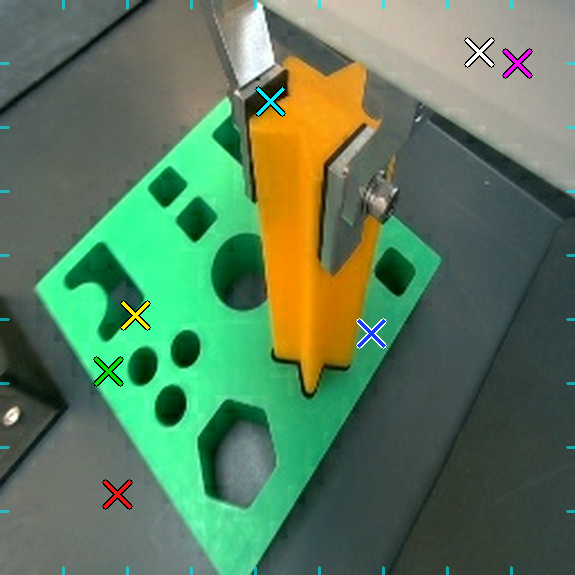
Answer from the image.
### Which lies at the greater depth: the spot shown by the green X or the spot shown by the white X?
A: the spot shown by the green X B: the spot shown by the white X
A: the spot shown by the green X

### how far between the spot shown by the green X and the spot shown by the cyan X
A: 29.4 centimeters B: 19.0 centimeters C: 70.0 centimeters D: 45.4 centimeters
B: 19.0 centimeters

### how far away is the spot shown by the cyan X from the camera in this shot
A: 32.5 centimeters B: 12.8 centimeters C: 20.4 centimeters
B: 12.8 centimeters

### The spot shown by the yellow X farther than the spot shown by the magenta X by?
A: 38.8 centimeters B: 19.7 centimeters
B: 19.7 centimeters

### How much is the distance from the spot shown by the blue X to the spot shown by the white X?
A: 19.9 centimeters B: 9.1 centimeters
A: 19.9 centimeters

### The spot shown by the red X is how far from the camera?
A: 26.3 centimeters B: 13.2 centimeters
A: 26.3 centimeters

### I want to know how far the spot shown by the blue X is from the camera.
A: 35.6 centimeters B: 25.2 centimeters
B: 25.2 centimeters

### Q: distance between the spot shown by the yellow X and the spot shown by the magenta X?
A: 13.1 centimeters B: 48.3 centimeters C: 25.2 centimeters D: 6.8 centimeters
C: 25.2 centimeters

